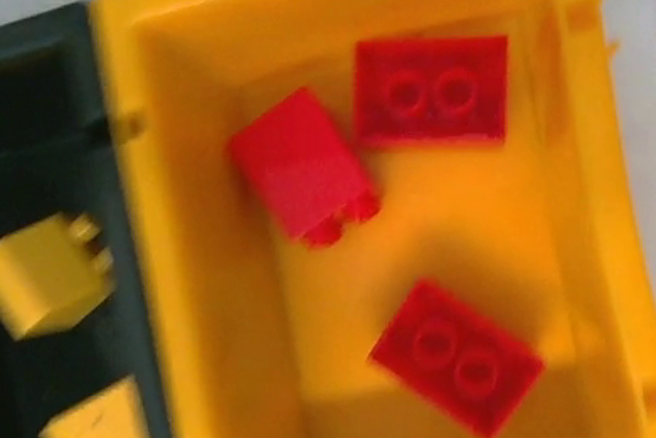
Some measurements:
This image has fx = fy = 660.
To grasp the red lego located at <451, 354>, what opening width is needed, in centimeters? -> 3.1 centimeters
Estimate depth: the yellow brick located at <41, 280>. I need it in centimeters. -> 23.0 centimeters
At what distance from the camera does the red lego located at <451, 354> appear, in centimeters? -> 21.1 centimeters
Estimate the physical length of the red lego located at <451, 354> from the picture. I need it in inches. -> 1.9 inches
